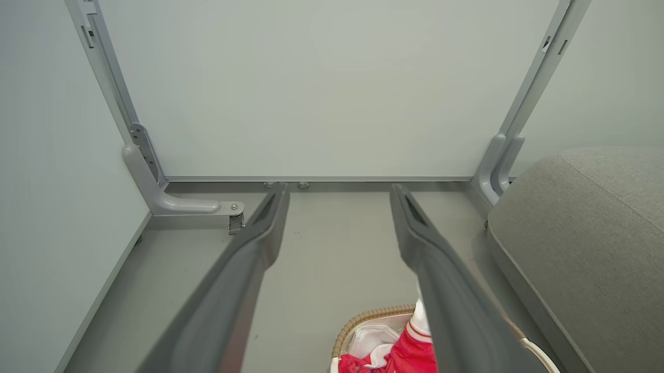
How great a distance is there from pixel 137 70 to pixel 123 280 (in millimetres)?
431

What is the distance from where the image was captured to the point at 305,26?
0.489m

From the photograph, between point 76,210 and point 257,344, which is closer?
point 76,210

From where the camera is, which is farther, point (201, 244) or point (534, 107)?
point (534, 107)

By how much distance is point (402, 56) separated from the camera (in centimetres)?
54.6

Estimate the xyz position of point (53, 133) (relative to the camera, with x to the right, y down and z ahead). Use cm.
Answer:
(-37.1, -6.0, 31.5)

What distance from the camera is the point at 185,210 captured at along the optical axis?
22.12 inches

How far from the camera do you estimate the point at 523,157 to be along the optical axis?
0.757 m

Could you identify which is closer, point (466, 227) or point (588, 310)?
point (588, 310)

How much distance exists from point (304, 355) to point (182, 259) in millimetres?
336

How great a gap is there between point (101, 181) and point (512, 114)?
922mm

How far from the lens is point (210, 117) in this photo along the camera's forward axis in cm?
57.2

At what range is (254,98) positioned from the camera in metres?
0.559

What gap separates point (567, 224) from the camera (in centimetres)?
39.7

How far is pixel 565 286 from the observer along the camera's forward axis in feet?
1.288

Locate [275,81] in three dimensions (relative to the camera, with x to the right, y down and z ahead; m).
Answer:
(-0.122, -0.211, 0.543)

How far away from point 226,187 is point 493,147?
0.777 metres

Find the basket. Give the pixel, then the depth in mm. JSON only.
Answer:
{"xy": [363, 317], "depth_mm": 351}
